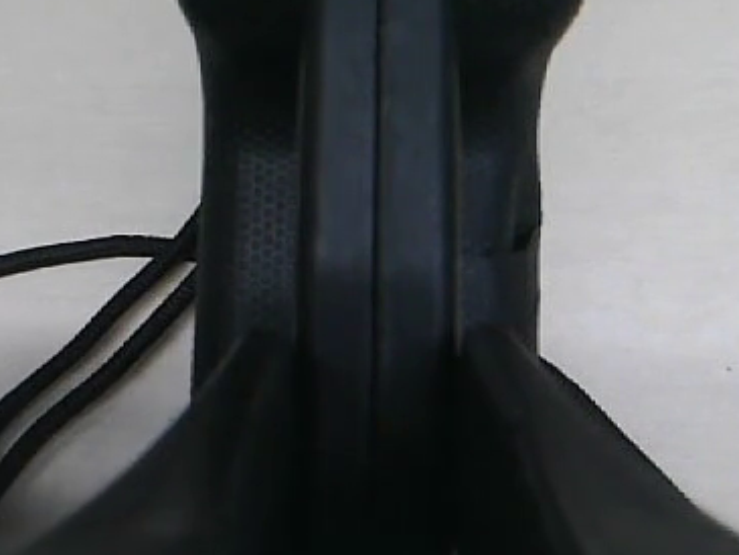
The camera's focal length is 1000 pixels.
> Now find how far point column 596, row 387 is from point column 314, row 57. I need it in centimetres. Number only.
25
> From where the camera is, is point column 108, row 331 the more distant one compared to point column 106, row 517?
yes
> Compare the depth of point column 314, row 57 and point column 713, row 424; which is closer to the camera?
point column 314, row 57
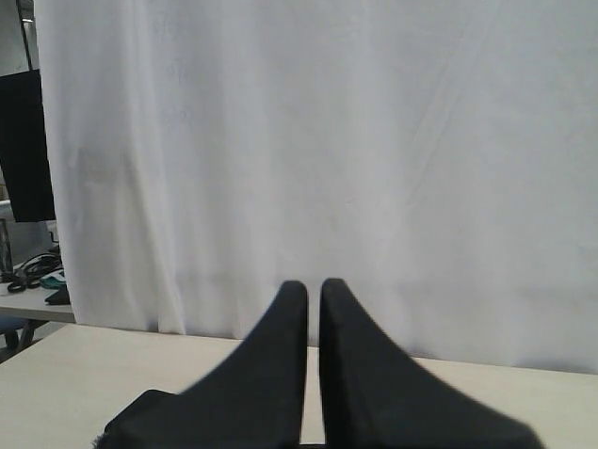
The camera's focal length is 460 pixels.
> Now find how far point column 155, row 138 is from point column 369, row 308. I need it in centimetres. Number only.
46
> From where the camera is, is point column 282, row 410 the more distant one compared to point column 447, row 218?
no
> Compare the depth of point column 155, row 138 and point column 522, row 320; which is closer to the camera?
point column 522, row 320
